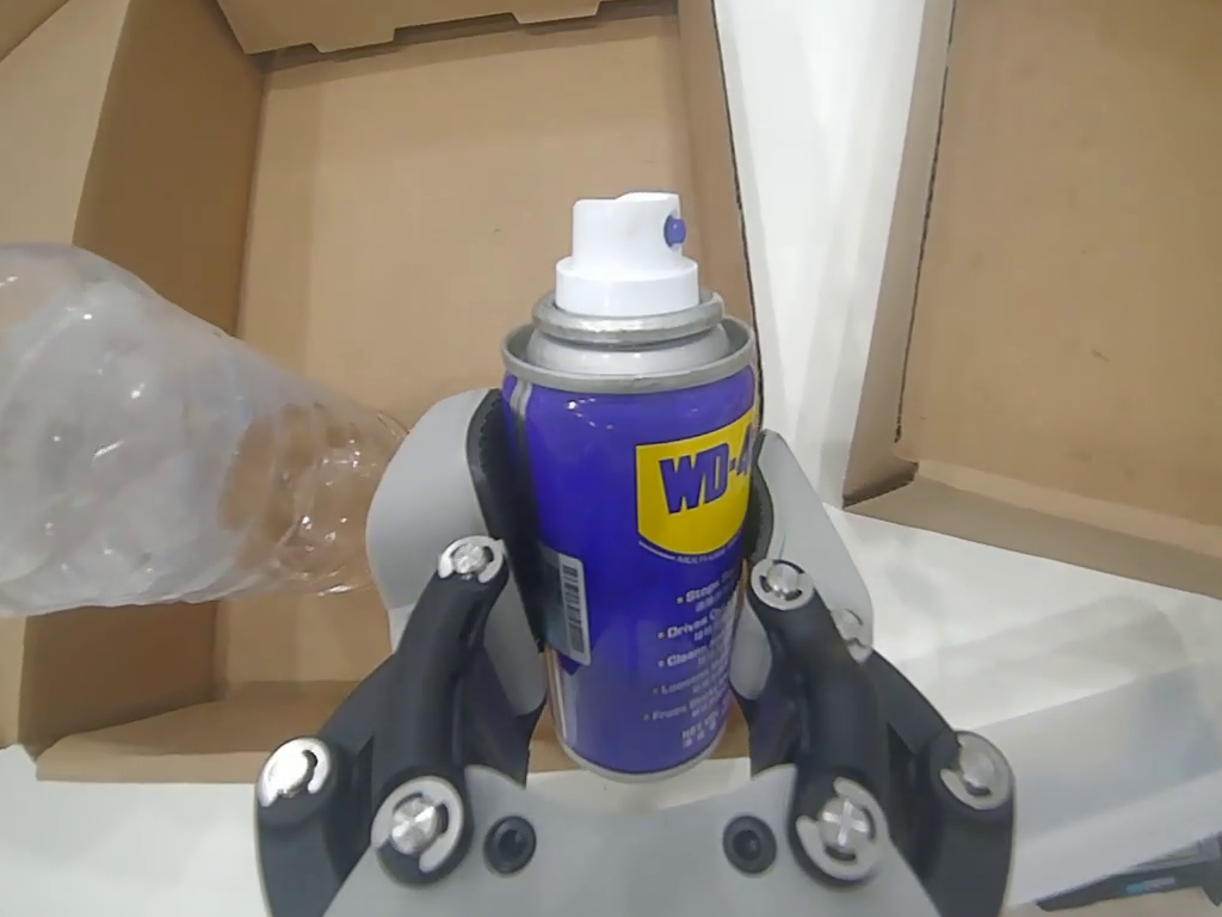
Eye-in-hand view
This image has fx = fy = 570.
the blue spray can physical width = 4.1 centimeters.
